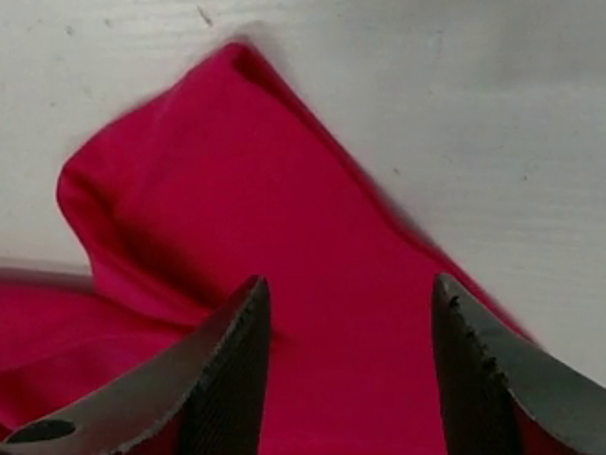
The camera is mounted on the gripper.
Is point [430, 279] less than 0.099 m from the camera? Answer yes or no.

no

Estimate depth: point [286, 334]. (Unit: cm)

It's 26.1 cm away.

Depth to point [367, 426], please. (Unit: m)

0.284 m from the camera.

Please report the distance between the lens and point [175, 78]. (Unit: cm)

20.4 cm.

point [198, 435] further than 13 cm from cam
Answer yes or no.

no

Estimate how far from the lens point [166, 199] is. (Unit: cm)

The camera is 23.4 cm from point [166, 199].

